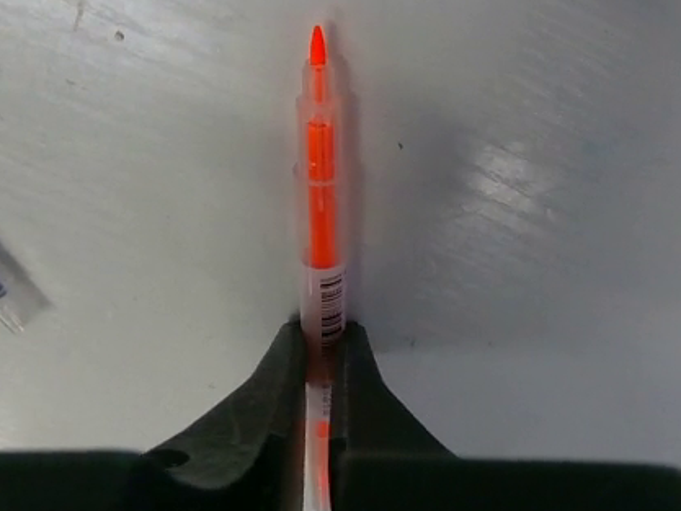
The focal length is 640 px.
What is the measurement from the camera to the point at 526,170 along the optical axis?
0.387 ft

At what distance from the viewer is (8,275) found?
140 mm

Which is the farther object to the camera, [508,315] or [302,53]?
[508,315]

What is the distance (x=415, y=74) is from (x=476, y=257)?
4.2 cm

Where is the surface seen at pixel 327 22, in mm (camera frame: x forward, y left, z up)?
(102, 2, 37)

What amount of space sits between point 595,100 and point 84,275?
0.355ft

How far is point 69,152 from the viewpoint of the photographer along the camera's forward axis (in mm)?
120

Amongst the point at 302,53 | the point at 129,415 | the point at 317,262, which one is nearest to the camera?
the point at 302,53

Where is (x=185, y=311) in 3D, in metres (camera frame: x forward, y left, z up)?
(0.145, 0.035, -0.013)

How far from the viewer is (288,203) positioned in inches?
4.92

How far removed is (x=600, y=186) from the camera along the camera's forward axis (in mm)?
119

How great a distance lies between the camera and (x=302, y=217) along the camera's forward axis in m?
0.13

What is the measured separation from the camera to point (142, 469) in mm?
36

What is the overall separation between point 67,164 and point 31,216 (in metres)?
0.02

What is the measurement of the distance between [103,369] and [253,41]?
0.09m

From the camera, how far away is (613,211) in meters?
0.12

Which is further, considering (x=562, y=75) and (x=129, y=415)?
(x=129, y=415)
